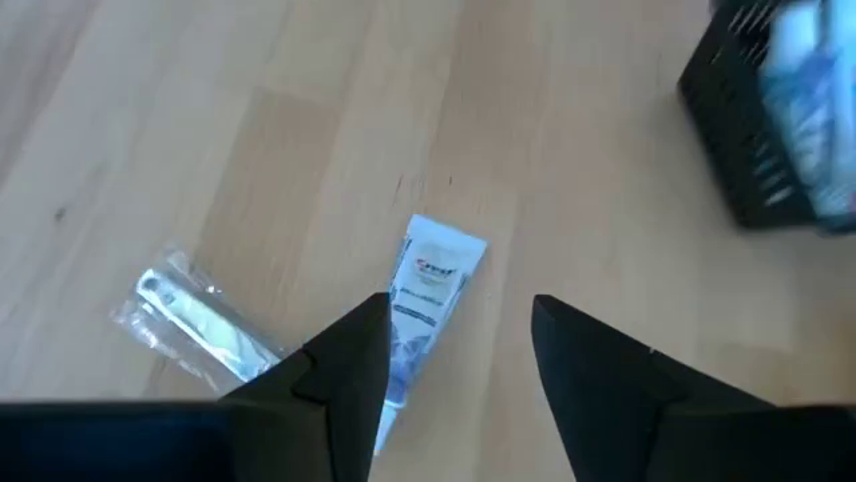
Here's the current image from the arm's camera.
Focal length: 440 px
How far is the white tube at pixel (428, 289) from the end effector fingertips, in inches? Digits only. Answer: 3.1
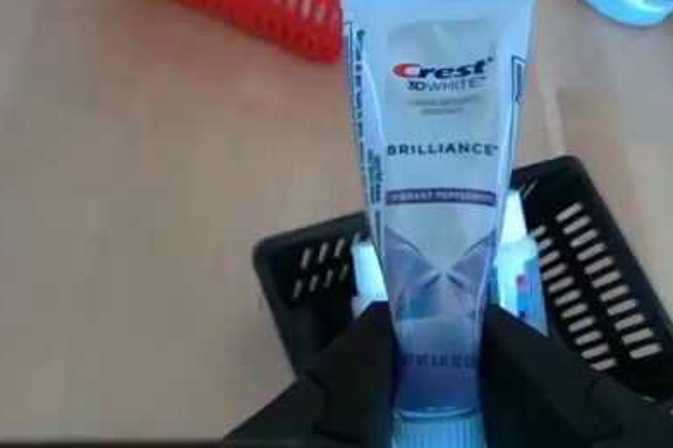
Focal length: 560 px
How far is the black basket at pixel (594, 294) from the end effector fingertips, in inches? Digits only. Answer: 6.7
